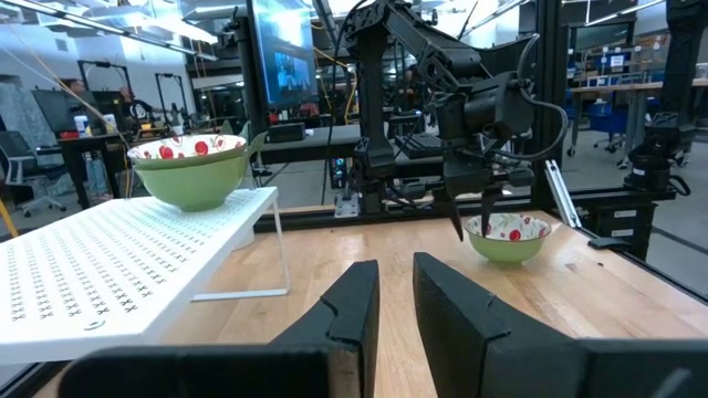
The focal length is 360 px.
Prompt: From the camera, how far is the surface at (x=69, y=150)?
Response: 3347 mm

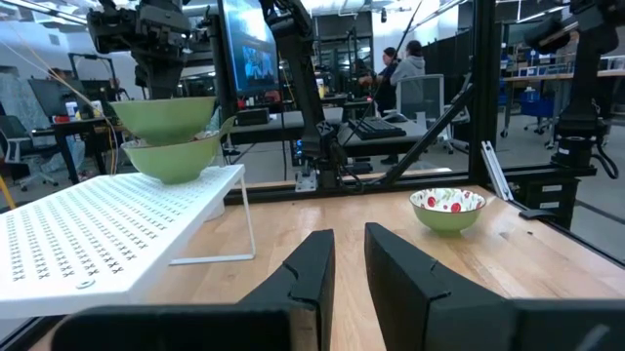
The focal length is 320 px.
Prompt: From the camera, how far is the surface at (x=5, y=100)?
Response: 3495 mm

